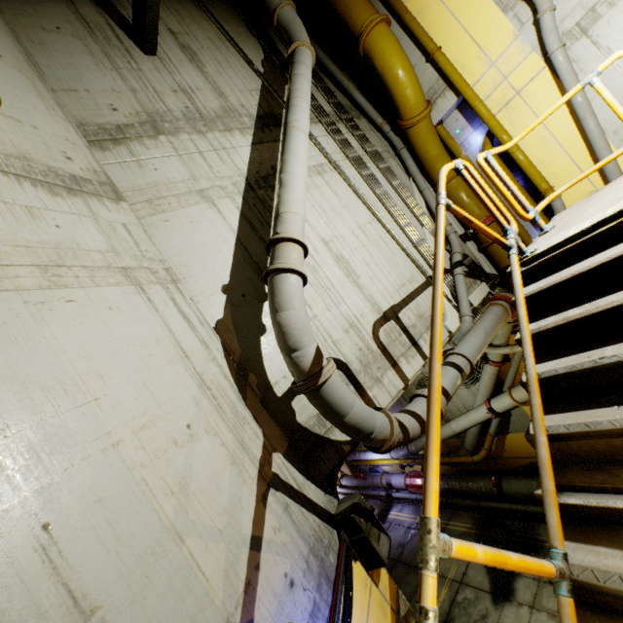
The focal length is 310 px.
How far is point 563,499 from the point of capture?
2146mm

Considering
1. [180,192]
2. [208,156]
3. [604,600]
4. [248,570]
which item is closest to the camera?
[604,600]

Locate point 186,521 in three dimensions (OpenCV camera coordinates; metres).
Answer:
(-1.10, 1.85, 2.75)

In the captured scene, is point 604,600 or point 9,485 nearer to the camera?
point 604,600

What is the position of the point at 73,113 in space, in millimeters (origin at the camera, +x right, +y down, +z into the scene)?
(-3907, -3252, 5113)

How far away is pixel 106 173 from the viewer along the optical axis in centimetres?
493

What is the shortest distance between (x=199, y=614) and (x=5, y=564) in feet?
4.59

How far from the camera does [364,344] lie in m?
6.02

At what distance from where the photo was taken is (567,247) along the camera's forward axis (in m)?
3.00

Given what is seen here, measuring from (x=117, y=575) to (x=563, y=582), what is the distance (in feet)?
9.29

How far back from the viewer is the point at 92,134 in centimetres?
512

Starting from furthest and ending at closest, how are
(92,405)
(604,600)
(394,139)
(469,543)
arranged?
(394,139), (92,405), (604,600), (469,543)

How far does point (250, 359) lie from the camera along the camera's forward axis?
4.82m

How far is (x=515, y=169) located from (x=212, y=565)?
34.6 ft

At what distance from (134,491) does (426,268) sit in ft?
24.6

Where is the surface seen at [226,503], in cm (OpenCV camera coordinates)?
(-86, 195, 316)

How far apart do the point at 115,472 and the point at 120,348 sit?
1.23m

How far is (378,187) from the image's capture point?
8.22 meters

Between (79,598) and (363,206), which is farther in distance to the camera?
(363,206)

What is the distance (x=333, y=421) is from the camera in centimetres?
411

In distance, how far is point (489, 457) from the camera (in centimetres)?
1270

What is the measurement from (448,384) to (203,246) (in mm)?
5030

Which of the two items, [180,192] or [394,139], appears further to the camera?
[394,139]
